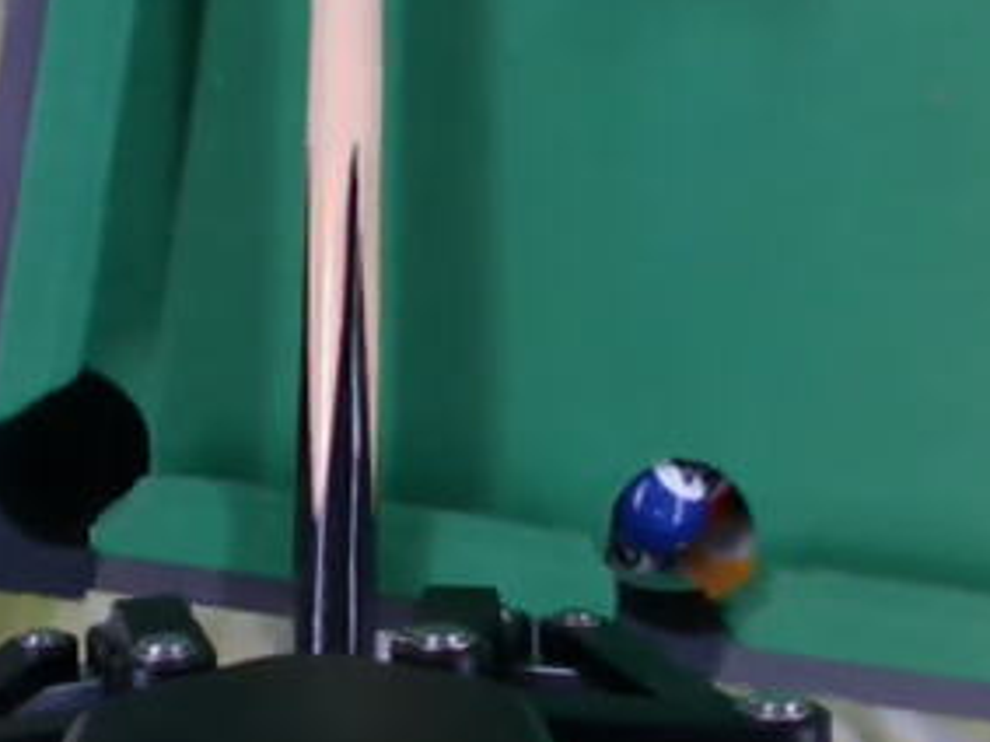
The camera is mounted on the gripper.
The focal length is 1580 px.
Suppose a toy car drives from the pool ball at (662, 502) straight to the photo's right side. Does it have to cross the middle of the photo? Format: JSON
Answer:
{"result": "no"}
What sign is the pool ball's horizontal offset from centre if rightward counts as positive, negative or positive? Format: JSON
Answer:
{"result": "positive"}
